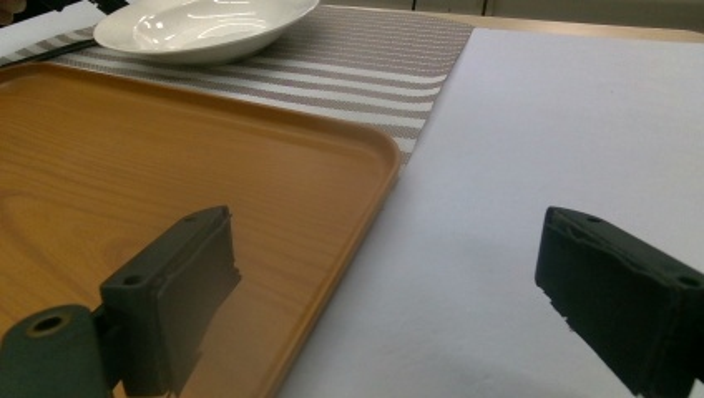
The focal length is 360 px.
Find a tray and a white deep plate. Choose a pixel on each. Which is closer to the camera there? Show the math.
Tray: at (128, 153), depth ≈ 22.9 cm
White deep plate: at (166, 30), depth ≈ 37.5 cm
Depths: 22.9 < 37.5
Closer: tray
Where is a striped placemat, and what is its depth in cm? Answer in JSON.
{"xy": [356, 67], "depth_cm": 30.5}
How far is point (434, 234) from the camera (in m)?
0.18
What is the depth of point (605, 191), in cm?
18.9
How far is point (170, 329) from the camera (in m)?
0.07
